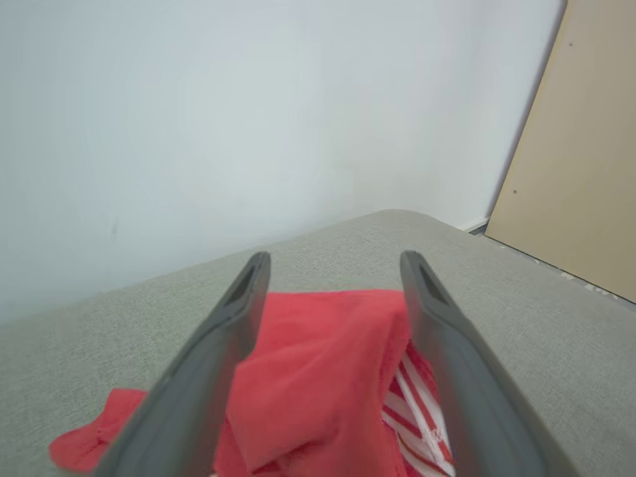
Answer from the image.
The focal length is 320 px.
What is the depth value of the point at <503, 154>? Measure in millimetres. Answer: Approximately 1113 millimetres
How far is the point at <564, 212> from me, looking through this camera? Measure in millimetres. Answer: Approximately 1049 millimetres
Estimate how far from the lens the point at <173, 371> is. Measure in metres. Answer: Approximately 0.065 metres
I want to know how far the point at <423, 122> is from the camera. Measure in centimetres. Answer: Approximately 75.9 centimetres
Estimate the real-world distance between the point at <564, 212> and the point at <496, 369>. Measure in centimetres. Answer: Approximately 128.7 centimetres
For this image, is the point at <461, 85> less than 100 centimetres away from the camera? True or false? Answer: True
